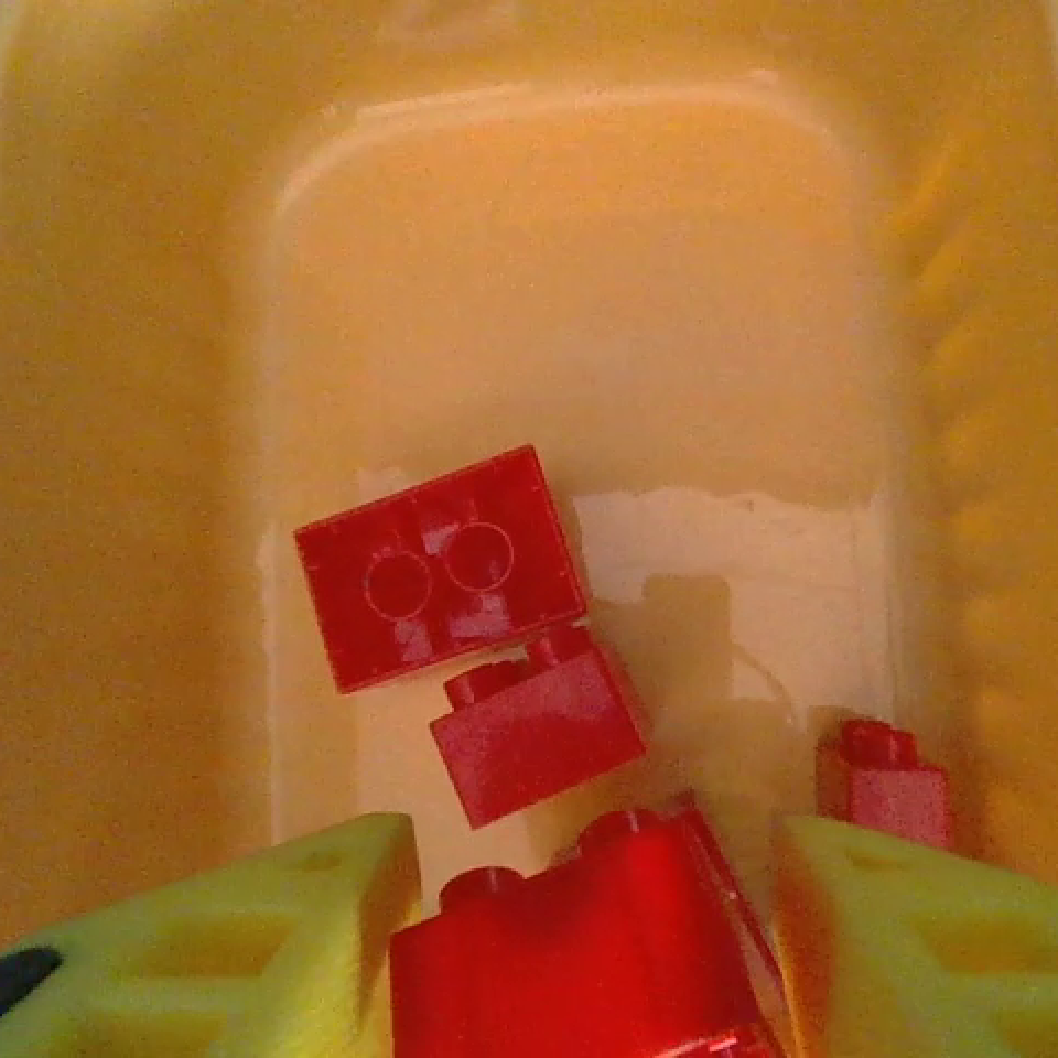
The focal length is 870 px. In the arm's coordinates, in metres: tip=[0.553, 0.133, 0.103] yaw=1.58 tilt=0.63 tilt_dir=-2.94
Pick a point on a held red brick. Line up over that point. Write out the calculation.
Held red brick: at (580, 959)
Going straight down, the gripper lands at: (595, 858)
Offset right in the image: about -0.001 m
Offset up in the image: about -0.009 m
Image right, in the arm's axes = (cos(yaw), sin(yaw)) = (cos(1.58), sin(1.58)) = (-0.009, 1.000)
Image up, in the arm's axes = (-sin(yaw), cos(yaw)) = (-1.000, -0.009)
Move = offset right * image right + offset up * image up = -0.001 * (-0.009, 1.000) + (-0.009) * (-1.000, -0.009) = (0.009, -0.001) m
New position = tip + move = (0.553, 0.133) + (0.009, -0.001) = (0.562, 0.132) m
Length of the move = sqrt(0.009^2 + (-0.001)^2) = 0.009 m
Lined up already (within 0.02 m)? 0.009 < 0.02, so yes
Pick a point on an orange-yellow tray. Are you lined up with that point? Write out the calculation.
Orange-yellow tray: at (7, 441)
Going straight down, the gripper lands at: (595, 858)
Offset right in the image: about -0.091 m
Offset up in the image: about 0.055 m
Image right, in the arm's axes = (cos(yaw), sin(yaw)) = (cos(1.58), sin(1.58)) = (-0.009, 1.000)
Image up, in the arm's axes = (-sin(yaw), cos(yaw)) = (-1.000, -0.009)
Move = offset right * image right + offset up * image up = -0.091 * (-0.009, 1.000) + 0.055 * (-1.000, -0.009) = (-0.054, -0.091) m
New position = tip + move = (0.553, 0.133) + (-0.054, -0.091) = (0.499, 0.042) m
Length of the move = sqrt((-0.054)^2 + (-0.091)^2) = 0.106 m
Lined up (within 0.02 m)? 0.106 >= 0.02, so no
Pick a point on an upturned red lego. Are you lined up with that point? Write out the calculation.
Upturned red lego: at (441, 567)
Going straight down, the gripper lands at: (595, 858)
Offset right in the image: about -0.035 m
Offset up in the image: about 0.038 m
Image right, in the arm's axes = (cos(yaw), sin(yaw)) = (cos(1.58), sin(1.58)) = (-0.009, 1.000)
Image up, in the arm's axes = (-sin(yaw), cos(yaw)) = (-1.000, -0.009)
Move = offset right * image right + offset up * image up = -0.035 * (-0.009, 1.000) + 0.038 * (-1.000, -0.009) = (-0.038, -0.035) m
New position = tip + move = (0.553, 0.133) + (-0.038, -0.035) = (0.515, 0.098) m
Length of the move = sqrt((-0.038)^2 + (-0.035)^2) = 0.052 m
Lined up (within 0.02 m)? 0.052 >= 0.02, so no
